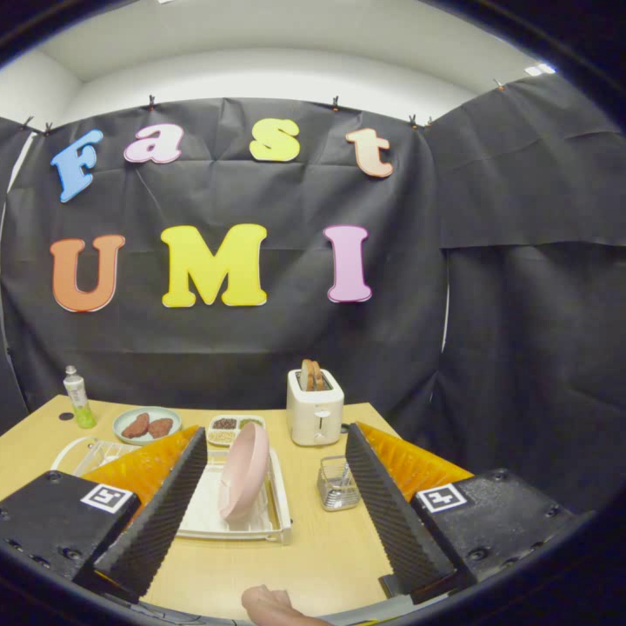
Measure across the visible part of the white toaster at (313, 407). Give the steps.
True size ≈ 13.2 cm
Endpoints: (287, 407), (342, 407)
Apparent size = 342 - 287 = 55 px
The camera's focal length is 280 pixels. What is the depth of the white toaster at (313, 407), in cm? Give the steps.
Distance = focal length · true size / apparent size = 280 · 13.2 / 55 = 67.2 cm
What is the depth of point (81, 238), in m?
0.782
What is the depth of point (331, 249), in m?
0.930
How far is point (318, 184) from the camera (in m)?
0.894
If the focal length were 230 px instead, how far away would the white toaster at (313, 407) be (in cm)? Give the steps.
Distance = focal length · true size / apparent size = 230 · 13.2 / 55 = 55.2 cm
